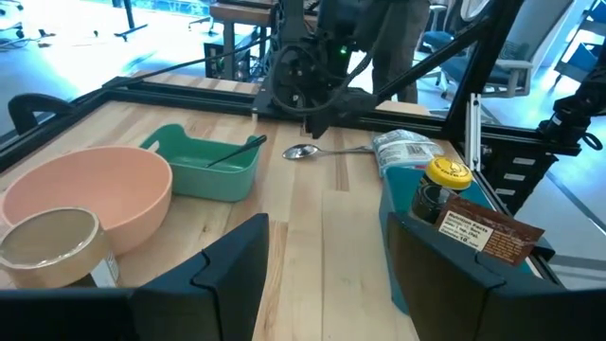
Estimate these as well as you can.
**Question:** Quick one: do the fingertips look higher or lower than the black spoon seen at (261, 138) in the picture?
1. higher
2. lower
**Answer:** 2

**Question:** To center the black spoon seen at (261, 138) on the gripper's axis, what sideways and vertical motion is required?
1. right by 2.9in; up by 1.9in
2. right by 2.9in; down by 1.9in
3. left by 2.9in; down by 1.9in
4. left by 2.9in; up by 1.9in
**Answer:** 3

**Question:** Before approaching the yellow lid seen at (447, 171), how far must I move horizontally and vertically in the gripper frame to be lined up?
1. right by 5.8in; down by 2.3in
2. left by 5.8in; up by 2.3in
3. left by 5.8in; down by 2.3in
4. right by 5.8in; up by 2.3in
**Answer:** 1

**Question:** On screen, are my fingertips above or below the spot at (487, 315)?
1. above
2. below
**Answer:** 1

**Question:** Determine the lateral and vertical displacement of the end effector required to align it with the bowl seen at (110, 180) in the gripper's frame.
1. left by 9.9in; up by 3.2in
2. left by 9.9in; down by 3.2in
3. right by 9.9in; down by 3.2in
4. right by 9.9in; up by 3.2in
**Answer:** 2

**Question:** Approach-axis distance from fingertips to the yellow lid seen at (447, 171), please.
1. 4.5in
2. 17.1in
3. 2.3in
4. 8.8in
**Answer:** 4

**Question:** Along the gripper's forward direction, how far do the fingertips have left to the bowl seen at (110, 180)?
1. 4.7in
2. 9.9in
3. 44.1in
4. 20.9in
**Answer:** 2

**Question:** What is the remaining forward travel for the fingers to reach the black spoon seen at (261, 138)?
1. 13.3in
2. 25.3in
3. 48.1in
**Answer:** 1

